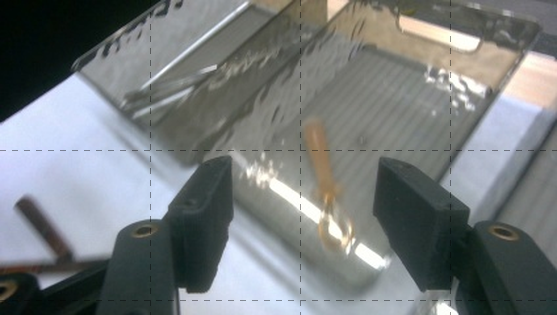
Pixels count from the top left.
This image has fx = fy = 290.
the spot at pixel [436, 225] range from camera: 7 cm
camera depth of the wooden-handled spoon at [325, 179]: 27 cm
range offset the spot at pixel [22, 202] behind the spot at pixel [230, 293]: 7 cm
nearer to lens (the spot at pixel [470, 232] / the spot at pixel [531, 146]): The spot at pixel [470, 232]
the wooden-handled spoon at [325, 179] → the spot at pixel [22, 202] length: 32 cm
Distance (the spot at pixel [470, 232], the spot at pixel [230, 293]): 21 cm
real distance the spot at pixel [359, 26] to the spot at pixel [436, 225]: 30 cm
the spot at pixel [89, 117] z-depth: 36 cm
